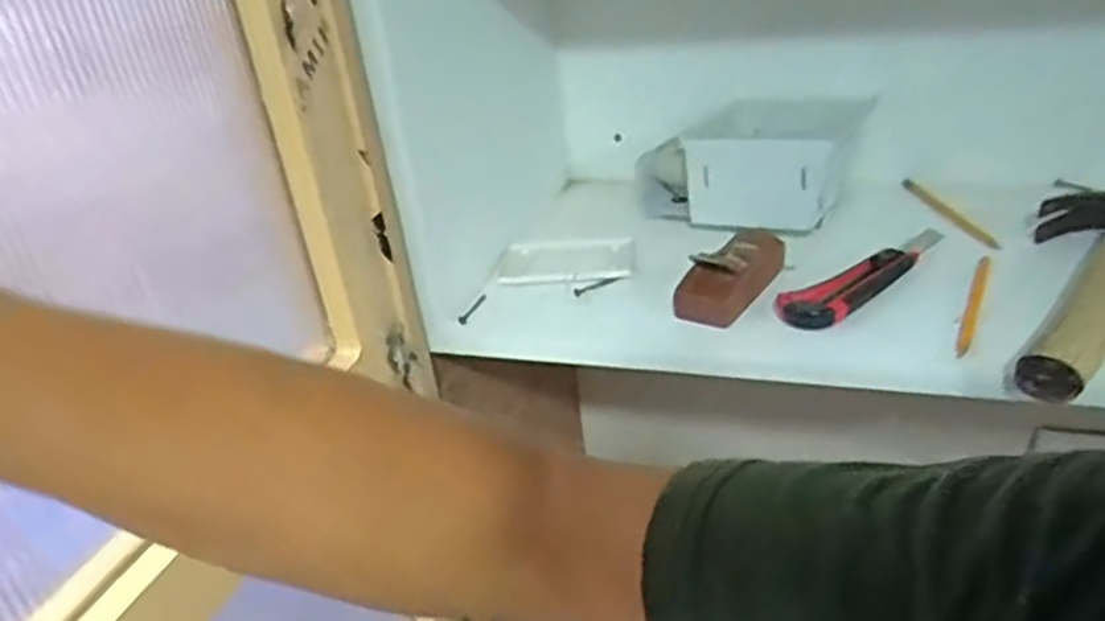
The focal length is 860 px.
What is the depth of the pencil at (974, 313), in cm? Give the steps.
Opposite edges: (986, 255), (960, 358)
Actual size parallel to the image plane ≈ 7.5 cm
Size in the image = √((986 − 960)² + (358 − 255)²) = 106 px
Distance from the camera = focal length × actual size / size in the image = 860 × 7.5 / 106 = 60.8 cm
